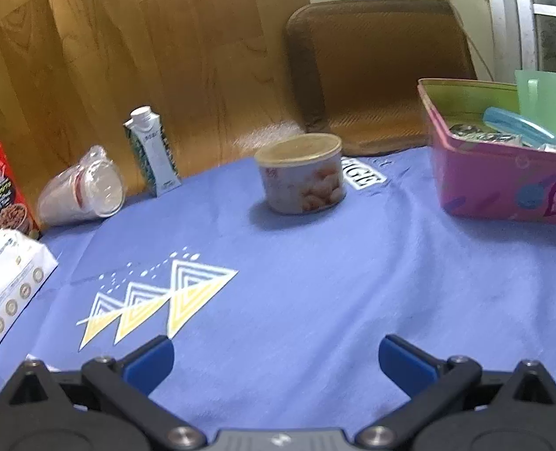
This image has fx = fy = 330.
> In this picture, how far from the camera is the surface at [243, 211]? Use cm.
Approximately 32.7 centimeters.
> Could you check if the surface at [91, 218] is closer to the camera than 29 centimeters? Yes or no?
no
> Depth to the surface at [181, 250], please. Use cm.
Close to 28.8 centimeters.
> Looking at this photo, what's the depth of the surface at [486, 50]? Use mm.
510 millimeters, roughly.
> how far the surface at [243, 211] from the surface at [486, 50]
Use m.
Best guess: 0.619 meters.
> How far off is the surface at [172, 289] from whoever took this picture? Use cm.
I'd estimate 24.3 centimeters.
